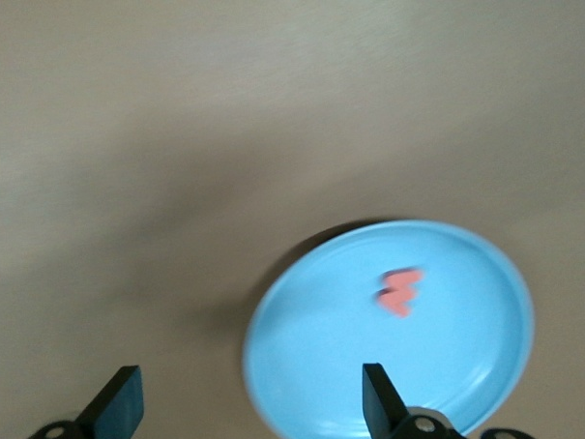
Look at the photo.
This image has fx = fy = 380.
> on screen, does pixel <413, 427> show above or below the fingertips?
below
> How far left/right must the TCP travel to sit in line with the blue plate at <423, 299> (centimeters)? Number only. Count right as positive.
+11.4
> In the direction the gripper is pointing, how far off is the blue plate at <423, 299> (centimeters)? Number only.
9.8
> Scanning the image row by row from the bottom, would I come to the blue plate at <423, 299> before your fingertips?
no
